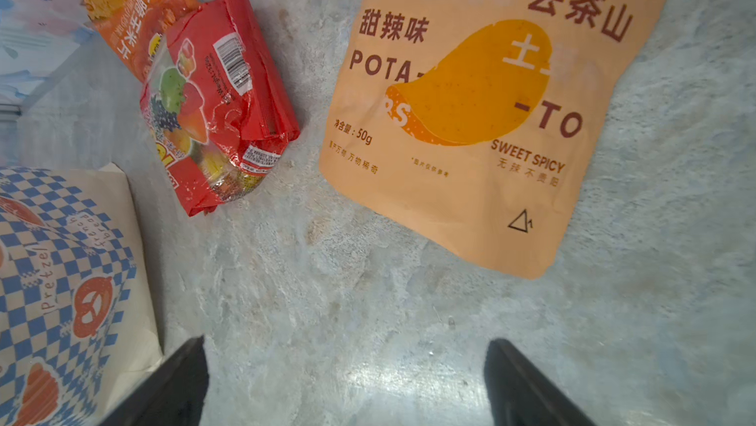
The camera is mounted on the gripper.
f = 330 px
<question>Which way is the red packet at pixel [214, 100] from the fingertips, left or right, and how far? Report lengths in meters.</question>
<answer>0.114 m to the left</answer>
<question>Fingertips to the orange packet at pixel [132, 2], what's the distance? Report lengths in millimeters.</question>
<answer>396 mm</answer>
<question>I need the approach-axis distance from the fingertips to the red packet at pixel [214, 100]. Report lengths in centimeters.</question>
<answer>20.4 cm</answer>
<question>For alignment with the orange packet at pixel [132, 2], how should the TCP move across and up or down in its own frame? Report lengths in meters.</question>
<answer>0.229 m to the left, 0.074 m up</answer>
